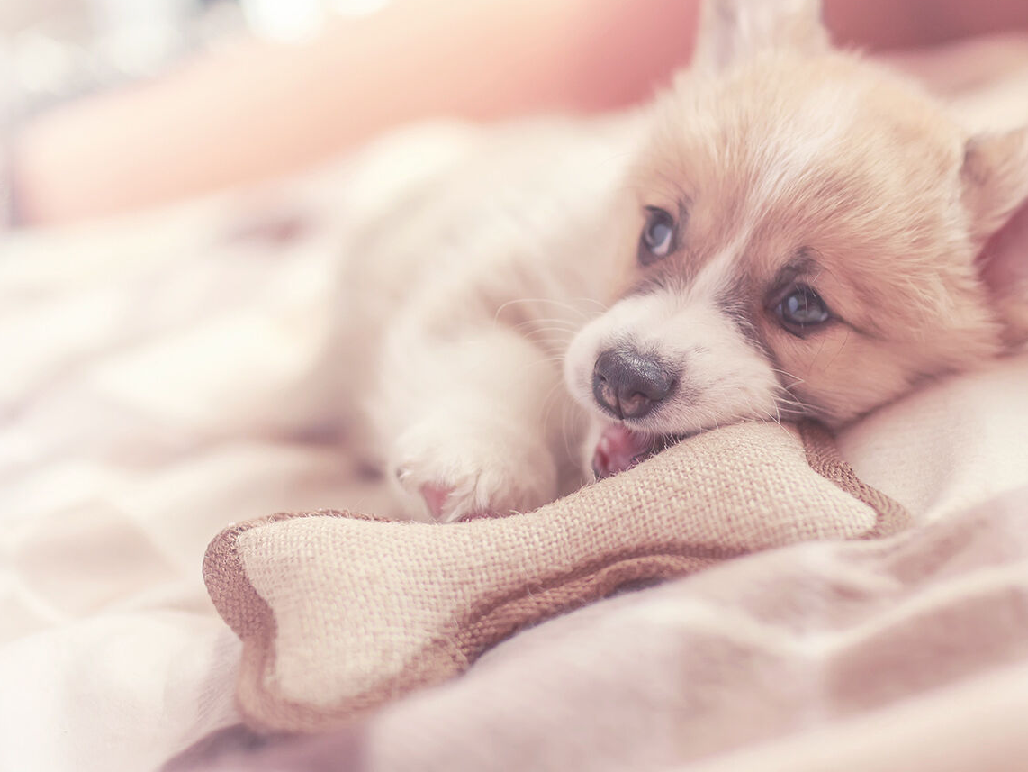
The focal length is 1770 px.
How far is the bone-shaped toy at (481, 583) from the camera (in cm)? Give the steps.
Edges: (236, 684), (909, 516)
True size ≈ 15.0 cm
Size in the image = √((909 - 236)² + (684 - 516)²) = 694 px
Depth = focal length × true size / size in the image = 1770 × 15.0 / 694 = 38.3 cm
